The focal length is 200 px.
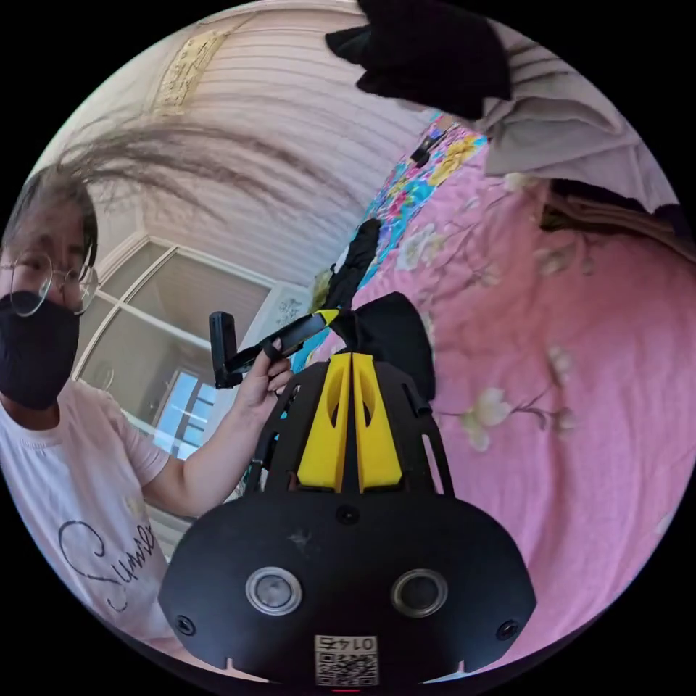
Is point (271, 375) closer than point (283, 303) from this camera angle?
Yes

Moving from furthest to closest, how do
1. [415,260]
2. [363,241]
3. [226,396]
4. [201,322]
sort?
[201,322]
[226,396]
[363,241]
[415,260]

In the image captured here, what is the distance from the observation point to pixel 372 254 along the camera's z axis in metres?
0.738

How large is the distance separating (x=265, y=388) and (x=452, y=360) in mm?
236

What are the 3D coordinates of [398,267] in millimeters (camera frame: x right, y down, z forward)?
(109, -197, 424)

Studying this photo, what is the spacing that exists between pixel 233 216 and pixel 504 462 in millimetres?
2252

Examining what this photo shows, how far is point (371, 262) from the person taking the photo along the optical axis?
71.0cm

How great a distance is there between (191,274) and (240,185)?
111.9cm

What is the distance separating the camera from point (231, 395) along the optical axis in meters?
1.330

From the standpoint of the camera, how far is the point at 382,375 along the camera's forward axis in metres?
0.099

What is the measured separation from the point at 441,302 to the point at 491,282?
0.084 metres

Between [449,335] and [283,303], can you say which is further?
[283,303]

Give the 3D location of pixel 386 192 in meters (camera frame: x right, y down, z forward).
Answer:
(0.217, -0.949, 0.950)

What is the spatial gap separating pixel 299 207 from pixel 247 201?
1.601 ft

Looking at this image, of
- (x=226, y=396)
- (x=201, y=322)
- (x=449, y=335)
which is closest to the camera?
(x=449, y=335)

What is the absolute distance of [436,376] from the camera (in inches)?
9.30

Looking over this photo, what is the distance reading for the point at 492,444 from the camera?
0.445 ft

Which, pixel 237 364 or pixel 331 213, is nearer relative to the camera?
pixel 237 364

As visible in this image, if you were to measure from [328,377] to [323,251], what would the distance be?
1934 mm

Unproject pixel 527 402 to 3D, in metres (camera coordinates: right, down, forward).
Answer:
(0.141, 0.037, 0.122)

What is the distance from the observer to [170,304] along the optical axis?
152.1 cm

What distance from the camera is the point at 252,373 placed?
0.809ft

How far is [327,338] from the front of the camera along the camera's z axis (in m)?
0.852
